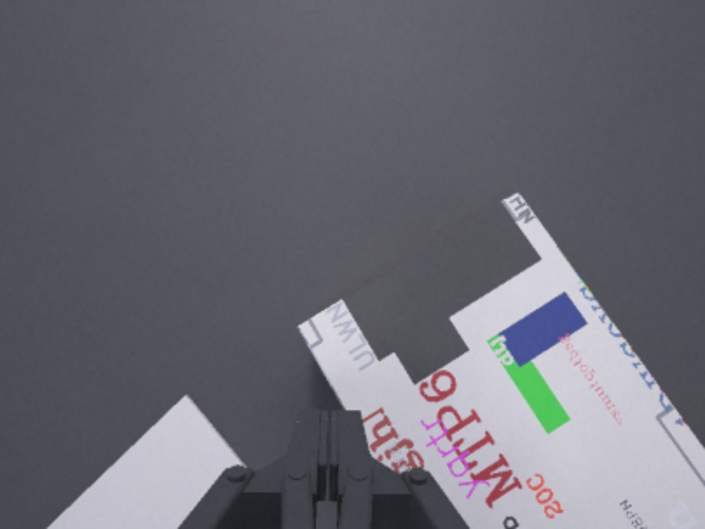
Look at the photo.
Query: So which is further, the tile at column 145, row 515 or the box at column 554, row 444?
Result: I'd go with the tile.
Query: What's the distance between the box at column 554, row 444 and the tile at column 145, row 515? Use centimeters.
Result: It comes to 18 cm.
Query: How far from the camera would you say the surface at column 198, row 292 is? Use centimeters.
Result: 26 cm, roughly.
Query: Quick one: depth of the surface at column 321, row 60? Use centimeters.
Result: The surface at column 321, row 60 sits about 28 cm away.
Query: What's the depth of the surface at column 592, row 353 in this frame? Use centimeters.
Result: Roughly 20 cm from the viewpoint.
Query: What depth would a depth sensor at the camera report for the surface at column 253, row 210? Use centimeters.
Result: That's 27 cm.
